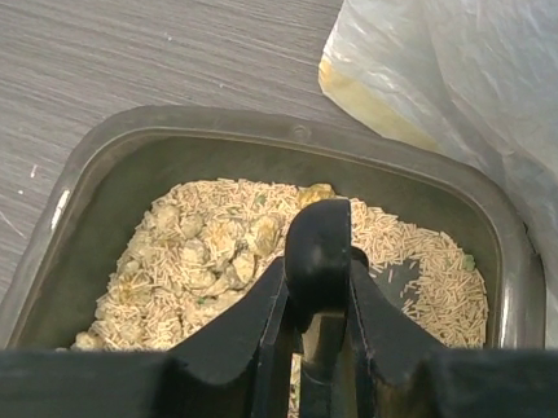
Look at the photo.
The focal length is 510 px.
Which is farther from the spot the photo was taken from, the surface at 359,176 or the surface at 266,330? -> The surface at 359,176.
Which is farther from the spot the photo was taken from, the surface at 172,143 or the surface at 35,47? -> The surface at 35,47.
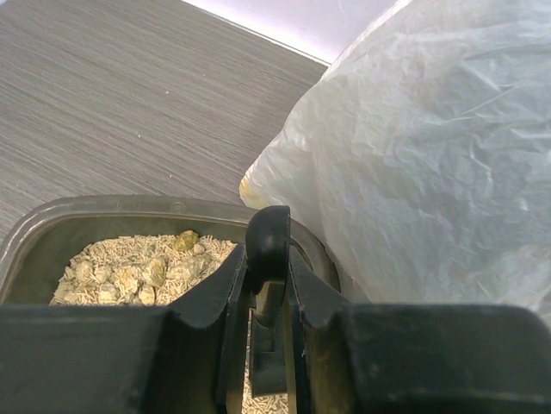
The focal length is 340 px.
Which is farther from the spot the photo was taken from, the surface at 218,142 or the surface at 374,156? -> The surface at 218,142.
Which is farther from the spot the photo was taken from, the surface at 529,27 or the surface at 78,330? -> The surface at 529,27.
